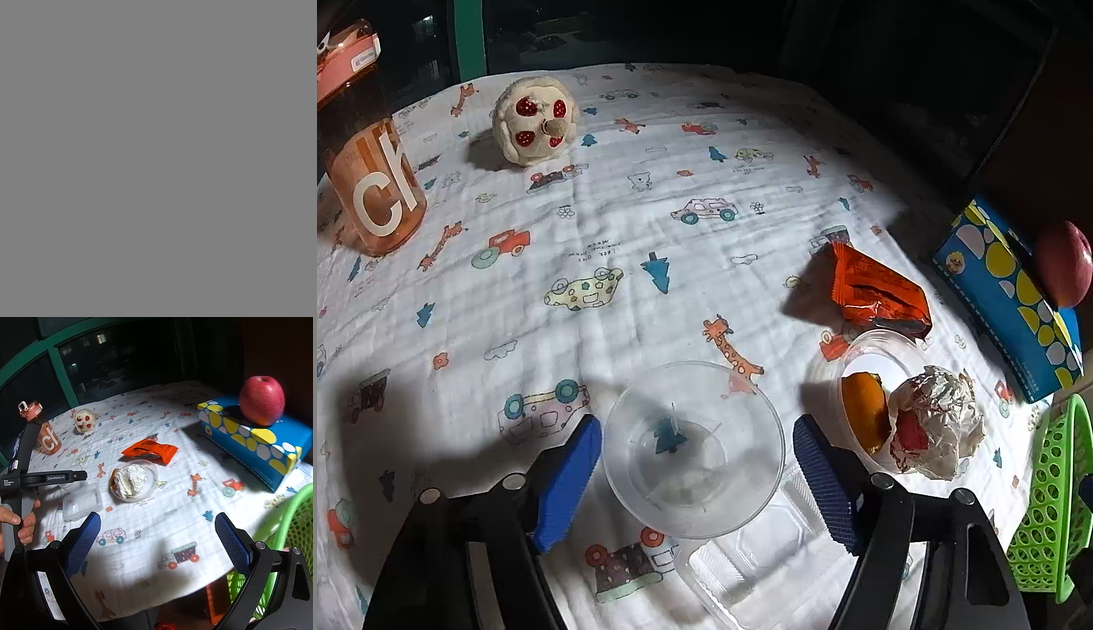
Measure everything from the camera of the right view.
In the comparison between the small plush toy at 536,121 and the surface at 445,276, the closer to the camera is the surface at 445,276.
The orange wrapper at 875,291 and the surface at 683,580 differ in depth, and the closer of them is the surface at 683,580.
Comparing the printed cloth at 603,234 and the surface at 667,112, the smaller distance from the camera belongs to the printed cloth at 603,234.
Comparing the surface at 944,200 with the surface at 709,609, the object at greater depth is the surface at 944,200.
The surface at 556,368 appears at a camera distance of 153 mm.
